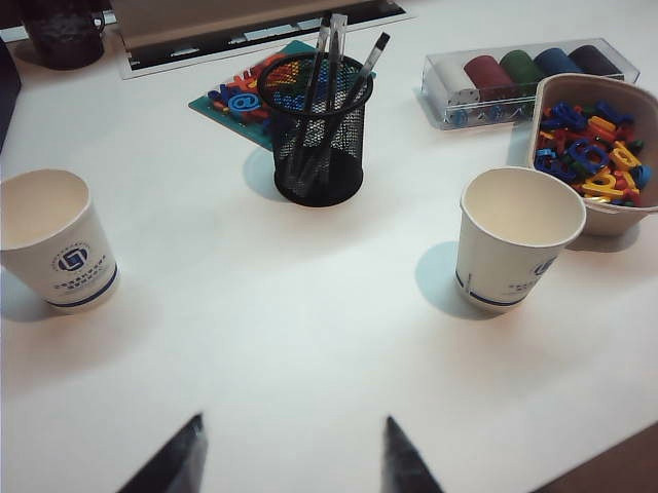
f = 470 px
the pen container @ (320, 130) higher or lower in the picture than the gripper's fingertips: higher
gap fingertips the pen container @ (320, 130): 28.5 cm
